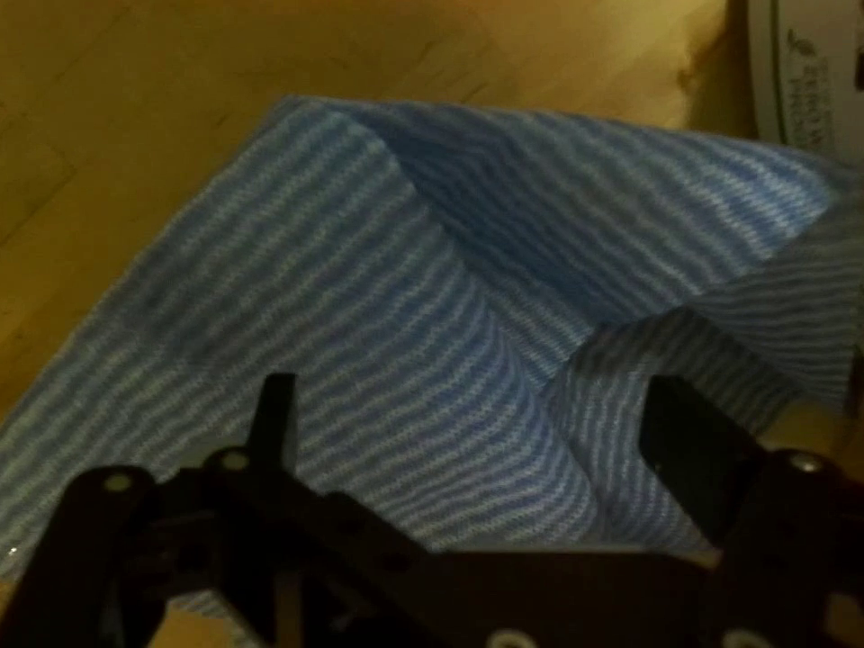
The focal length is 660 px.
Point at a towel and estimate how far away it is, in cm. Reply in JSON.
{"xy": [303, 288], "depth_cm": 16.2}
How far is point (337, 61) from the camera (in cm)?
21.5
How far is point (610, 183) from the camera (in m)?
0.161
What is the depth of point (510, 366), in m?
0.193
